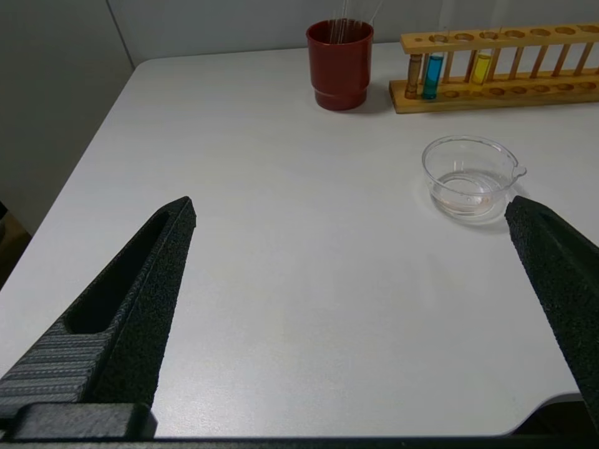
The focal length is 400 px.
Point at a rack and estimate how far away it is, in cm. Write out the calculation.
Position in the image: (414, 90)
Endpoints: (554, 26), (559, 103)
Size in the image = sqrt((559 - 554)^2 + (103 - 26)^2) = 77 px
Actual size ≈ 9.0 cm
Distance from the camera = focal length * actual size / size in the image = 400 * 9.0 / 77 = 46.8 cm
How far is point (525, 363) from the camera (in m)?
0.281
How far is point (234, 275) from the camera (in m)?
0.349
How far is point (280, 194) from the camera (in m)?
0.413
